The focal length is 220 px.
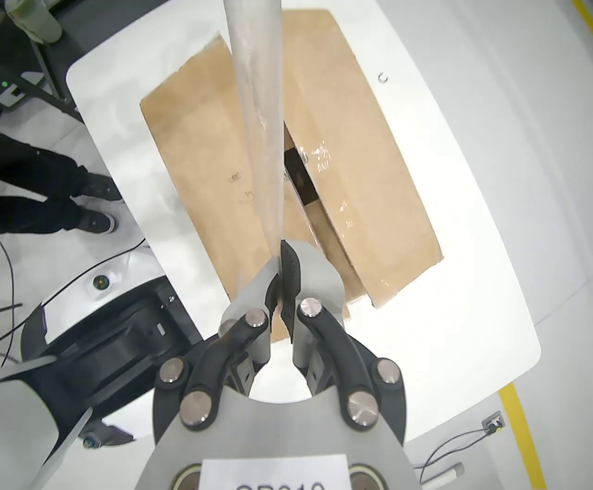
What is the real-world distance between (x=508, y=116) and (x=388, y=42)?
1115 mm

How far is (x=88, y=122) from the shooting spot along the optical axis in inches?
15.80

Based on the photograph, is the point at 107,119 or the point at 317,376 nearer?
the point at 317,376

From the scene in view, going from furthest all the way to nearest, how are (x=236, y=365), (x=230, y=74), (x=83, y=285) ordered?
(x=83, y=285) → (x=230, y=74) → (x=236, y=365)

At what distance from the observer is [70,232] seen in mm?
951

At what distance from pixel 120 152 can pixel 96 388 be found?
625 millimetres

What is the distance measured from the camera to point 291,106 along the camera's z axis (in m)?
0.214

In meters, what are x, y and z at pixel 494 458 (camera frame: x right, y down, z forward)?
(1.088, 1.111, 1.051)

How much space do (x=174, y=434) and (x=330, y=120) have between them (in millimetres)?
259

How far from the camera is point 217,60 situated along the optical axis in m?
0.210

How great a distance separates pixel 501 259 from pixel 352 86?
17.01 inches

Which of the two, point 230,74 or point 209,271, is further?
point 209,271

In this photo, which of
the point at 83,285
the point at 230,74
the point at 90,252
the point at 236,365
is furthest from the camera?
the point at 90,252

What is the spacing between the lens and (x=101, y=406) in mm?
581

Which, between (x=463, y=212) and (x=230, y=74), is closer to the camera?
(x=230, y=74)

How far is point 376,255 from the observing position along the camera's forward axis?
0.734ft

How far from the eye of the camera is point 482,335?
0.416 metres

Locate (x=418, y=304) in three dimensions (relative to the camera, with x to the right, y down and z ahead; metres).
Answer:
(0.242, 0.108, 0.416)

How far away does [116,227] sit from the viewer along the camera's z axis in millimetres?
964

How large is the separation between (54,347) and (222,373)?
83.6 centimetres

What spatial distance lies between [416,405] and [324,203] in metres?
0.459

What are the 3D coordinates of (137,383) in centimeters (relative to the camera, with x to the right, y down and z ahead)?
(-44.4, 39.1, 63.2)

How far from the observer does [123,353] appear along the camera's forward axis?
63.5 centimetres
